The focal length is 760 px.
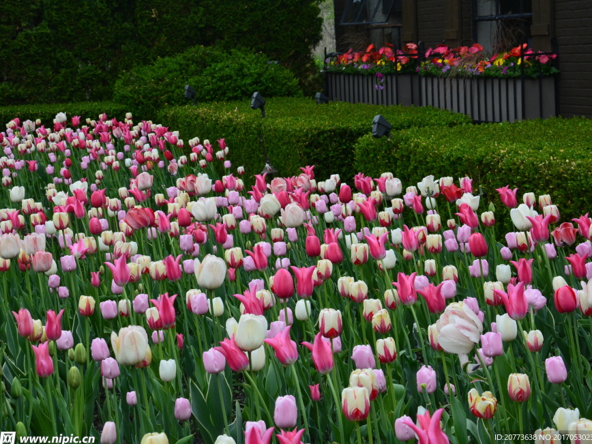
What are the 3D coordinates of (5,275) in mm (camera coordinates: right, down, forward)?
(-1469, 269, 3844)

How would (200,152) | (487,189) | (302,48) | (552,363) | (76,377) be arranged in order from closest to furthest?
1. (552,363)
2. (76,377)
3. (487,189)
4. (200,152)
5. (302,48)

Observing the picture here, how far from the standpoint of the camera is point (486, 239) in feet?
14.3

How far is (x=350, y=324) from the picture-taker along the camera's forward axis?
295 centimetres

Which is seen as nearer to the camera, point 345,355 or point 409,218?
point 345,355

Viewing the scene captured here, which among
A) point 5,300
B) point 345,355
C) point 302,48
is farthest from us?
point 302,48

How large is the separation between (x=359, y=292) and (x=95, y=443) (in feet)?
3.58

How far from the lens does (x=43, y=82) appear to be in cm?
1637

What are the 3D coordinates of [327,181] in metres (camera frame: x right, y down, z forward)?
(0.20, -0.25, 4.66)

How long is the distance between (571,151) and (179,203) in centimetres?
234

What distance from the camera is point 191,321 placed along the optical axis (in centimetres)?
362

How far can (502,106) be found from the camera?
9829 millimetres

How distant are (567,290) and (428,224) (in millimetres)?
1408

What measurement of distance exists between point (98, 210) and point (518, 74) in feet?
21.1

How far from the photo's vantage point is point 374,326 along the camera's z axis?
2.34m

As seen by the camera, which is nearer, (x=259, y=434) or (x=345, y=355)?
(x=259, y=434)

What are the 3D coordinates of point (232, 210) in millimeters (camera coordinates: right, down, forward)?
(-374, -69, 4490)

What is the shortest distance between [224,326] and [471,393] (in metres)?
1.74

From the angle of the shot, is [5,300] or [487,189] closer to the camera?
[5,300]

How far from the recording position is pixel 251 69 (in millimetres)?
12194

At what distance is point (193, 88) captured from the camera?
11623 mm

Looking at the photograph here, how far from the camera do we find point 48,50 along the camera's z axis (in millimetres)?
16353

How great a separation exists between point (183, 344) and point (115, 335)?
36.2 inches
